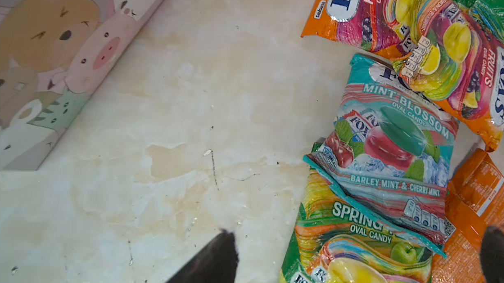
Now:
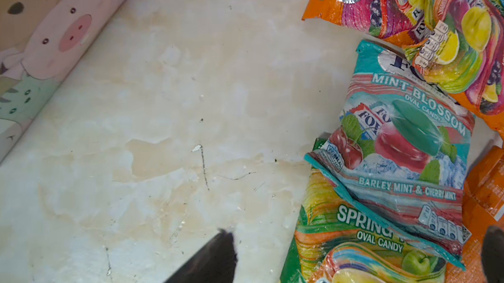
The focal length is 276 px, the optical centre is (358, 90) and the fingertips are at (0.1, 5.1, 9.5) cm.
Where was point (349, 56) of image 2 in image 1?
[343, 69]
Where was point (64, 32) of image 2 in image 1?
[98, 52]
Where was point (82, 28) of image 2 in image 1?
[111, 49]
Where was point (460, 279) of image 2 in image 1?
[446, 270]
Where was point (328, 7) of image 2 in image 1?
[324, 25]
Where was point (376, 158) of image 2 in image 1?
[365, 157]
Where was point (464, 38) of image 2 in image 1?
[445, 51]
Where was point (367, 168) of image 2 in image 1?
[358, 166]
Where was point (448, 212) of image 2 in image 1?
[432, 206]
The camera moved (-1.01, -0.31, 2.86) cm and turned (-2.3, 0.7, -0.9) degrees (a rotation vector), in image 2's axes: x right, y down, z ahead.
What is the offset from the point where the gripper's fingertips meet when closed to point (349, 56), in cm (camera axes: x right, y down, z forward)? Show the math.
Match in image 1: (343, 69)
Lens distortion: small
With the camera's turn undone = (343, 69) rotated by (2.3, -0.7, 0.9) degrees = (340, 58)
Shift in x = 340 - 349 = -9 px, too small to triangulate
Depth by eye ≈ 27.5 cm
Right of the camera ≈ -0.9 cm
Down from the camera ≈ -3.1 cm
From the fingertips = (right, down, depth) - fingertips = (-0.9, -3.1, 27.5) - (0.1, 5.1, 9.5) = (-1.0, -8.2, 18.0) cm
Between the fingers? no
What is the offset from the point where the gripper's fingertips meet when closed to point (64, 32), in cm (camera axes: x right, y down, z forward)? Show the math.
Match in image 1: (98, 52)
Lens distortion: small, but non-square pixels can throw off triangulation
Depth by eye ≈ 18.8 cm
Right of the camera ≈ -20.1 cm
Down from the camera ≈ -3.7 cm
From the fingertips = (right, down, depth) - fingertips = (-20.1, -3.7, 18.8) - (0.1, 5.1, 9.5) = (-20.2, -8.8, 9.3) cm
Between the fingers? no
